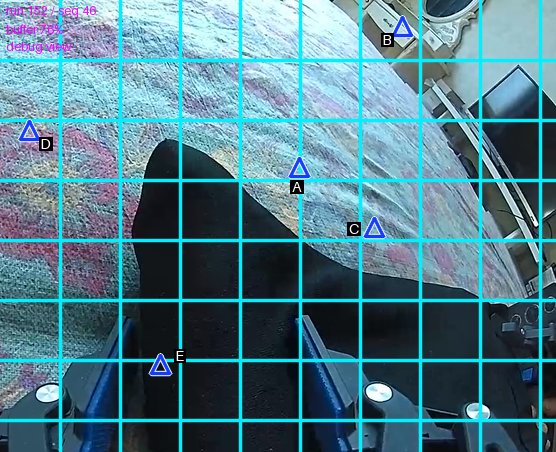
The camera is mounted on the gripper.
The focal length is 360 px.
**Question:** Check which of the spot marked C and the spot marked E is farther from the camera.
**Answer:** The spot marked C.

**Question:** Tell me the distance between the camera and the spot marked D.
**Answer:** Approx. 114 mm.

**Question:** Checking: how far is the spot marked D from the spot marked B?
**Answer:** Approx. 2559 mm.

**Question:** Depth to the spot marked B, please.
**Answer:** Approx. 2071 mm.

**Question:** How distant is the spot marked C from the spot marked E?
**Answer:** Approx. 205 mm.

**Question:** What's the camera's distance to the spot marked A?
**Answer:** Approx. 234 mm.

